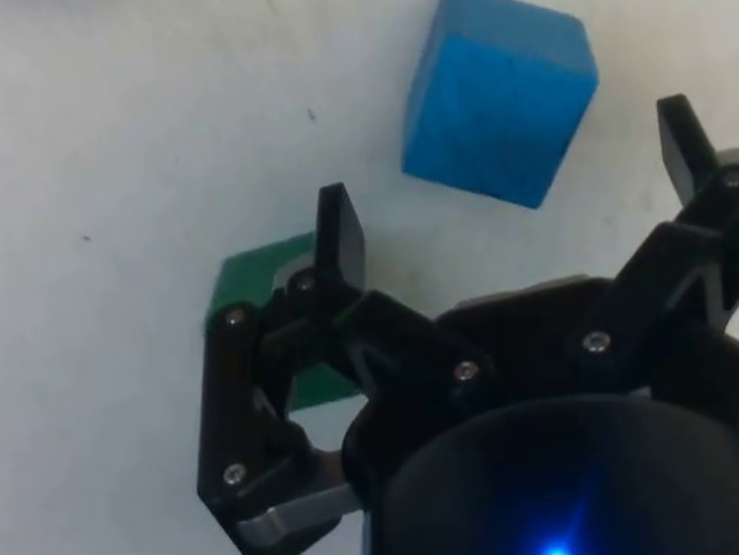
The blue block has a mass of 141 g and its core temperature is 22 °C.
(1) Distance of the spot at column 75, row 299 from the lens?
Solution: The estimated depth of the spot at column 75, row 299 from the camera is 15 in.
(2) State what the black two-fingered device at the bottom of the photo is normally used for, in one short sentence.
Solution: It is normally used for grasping and moving objects.
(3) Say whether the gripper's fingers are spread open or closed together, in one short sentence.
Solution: The gripper's fingers are spread open.
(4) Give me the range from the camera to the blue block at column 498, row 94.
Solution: From the lens, the blue block at column 498, row 94 is about 11 in away.
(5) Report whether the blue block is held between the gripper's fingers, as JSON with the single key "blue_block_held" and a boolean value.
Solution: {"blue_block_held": false}
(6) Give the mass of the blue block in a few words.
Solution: 141 g
